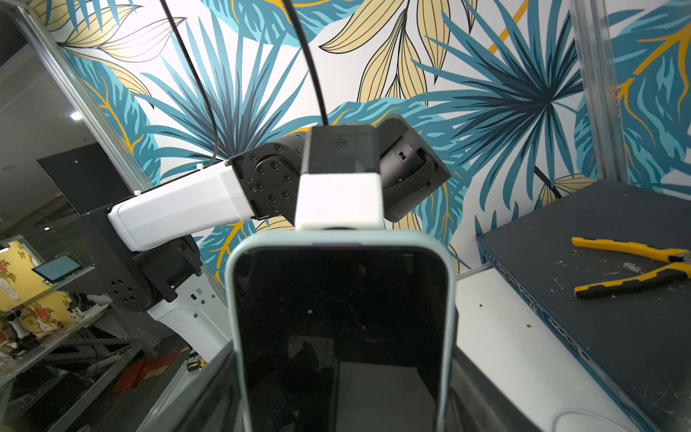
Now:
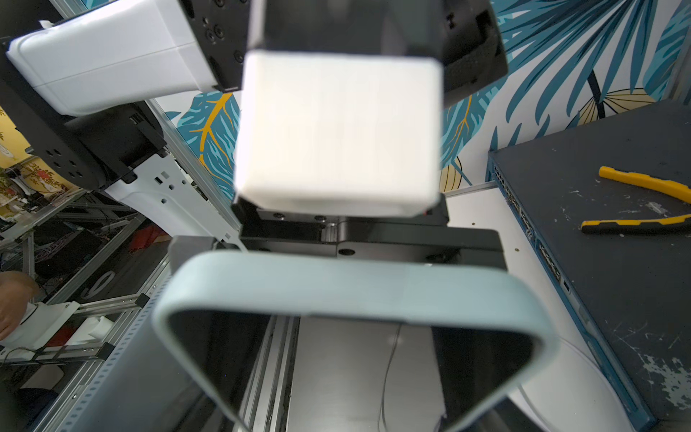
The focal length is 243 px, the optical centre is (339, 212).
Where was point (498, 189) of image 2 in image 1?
[494, 269]
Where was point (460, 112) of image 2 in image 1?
[441, 208]
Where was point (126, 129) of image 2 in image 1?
[175, 256]
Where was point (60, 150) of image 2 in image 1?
[123, 279]
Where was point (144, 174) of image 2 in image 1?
[183, 292]
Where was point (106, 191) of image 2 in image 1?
[146, 313]
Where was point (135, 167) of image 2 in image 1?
[176, 287]
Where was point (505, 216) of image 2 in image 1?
[508, 294]
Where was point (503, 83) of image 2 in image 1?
[470, 182]
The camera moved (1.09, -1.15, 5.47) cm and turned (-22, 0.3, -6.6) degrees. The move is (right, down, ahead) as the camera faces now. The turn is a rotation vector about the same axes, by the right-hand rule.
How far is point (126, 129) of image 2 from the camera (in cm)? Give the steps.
Same point in image 1: (175, 256)
Lens distortion: small
Corrected for the turn = (175, 256) rotated by (22, -0.3, 6.6) degrees = (171, 142)
Parallax in x = 171 − 126 = 45 px
Pixels from centre = 171 − 339 = -168 px
Depth = (focal length × move right − pixels from centre × move ahead) ÷ parallax = (243 × 1.09 − (-168) × 5.47) ÷ 45 = (264.87 − (-918.96)) ÷ 45 = 1183.83 ÷ 45 = 26.3 cm
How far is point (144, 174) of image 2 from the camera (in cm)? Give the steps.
Same point in image 1: (183, 292)
Lens distortion: small
Corrected for the turn = (183, 292) rotated by (22, -0.3, 6.6) degrees = (184, 179)
Parallax in x = 184 − 144 = 40 px
Pixels from centre = 184 − 339 = -155 px
Depth = (focal length × move right − pixels from centre × move ahead) ÷ parallax = (243 × 1.09 − (-155) × 5.47) ÷ 40 = (264.87 − (-847.85)) ÷ 40 = 1112.72 ÷ 40 = 27.8 cm
